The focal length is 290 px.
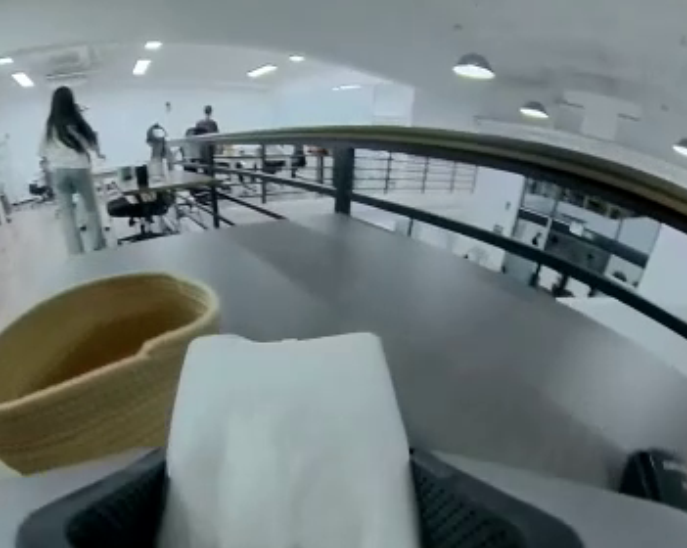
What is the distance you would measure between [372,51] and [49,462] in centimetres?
517.4

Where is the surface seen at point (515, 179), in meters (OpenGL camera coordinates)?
(4.471, 2.492, -7.275)

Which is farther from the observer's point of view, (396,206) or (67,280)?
(396,206)

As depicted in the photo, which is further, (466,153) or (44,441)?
(466,153)

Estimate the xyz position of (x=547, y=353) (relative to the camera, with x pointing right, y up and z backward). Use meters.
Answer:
(0.283, -0.100, -0.368)

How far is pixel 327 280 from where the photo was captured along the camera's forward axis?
49.6 centimetres

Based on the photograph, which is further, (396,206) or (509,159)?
(396,206)

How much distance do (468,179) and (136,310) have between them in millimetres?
7941

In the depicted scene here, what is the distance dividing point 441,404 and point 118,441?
0.272 meters

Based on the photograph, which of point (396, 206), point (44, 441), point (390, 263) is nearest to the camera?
point (44, 441)

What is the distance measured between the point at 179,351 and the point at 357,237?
2.040ft

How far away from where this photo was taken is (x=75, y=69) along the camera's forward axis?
419.2 centimetres

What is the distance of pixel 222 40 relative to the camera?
282.1 centimetres

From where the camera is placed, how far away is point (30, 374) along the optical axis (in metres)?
0.159

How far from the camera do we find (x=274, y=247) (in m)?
0.627

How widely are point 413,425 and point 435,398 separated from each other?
46 millimetres

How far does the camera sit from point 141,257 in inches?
20.47

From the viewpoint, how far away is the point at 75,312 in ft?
0.691

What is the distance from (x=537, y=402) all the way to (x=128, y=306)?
0.443m

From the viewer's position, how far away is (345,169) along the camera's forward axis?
41.50 inches

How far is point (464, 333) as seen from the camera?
38.9 cm

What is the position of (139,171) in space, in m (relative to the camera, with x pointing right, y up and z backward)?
(-1.202, 0.665, -1.509)

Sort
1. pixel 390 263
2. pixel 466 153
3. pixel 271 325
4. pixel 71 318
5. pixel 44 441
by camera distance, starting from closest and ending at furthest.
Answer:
pixel 44 441
pixel 71 318
pixel 271 325
pixel 390 263
pixel 466 153
